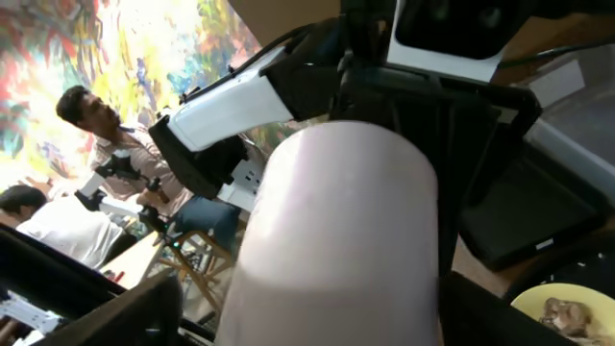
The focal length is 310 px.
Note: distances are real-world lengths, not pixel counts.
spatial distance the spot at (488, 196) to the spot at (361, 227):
569 mm
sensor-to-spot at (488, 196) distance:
563 mm
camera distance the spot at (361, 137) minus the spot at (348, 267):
27 mm
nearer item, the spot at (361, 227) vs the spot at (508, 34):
the spot at (361, 227)
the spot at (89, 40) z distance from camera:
2607 mm
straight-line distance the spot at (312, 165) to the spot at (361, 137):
21 mm
